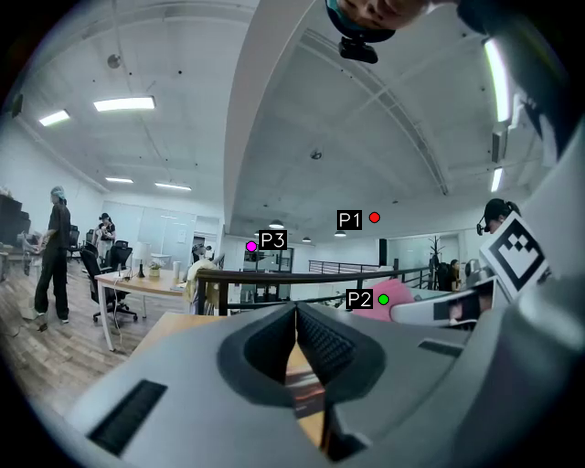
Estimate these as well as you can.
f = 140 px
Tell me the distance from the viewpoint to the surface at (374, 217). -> 4.70 meters.
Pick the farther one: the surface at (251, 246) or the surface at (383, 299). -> The surface at (251, 246).
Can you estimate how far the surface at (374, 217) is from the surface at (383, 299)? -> 5.47 meters.
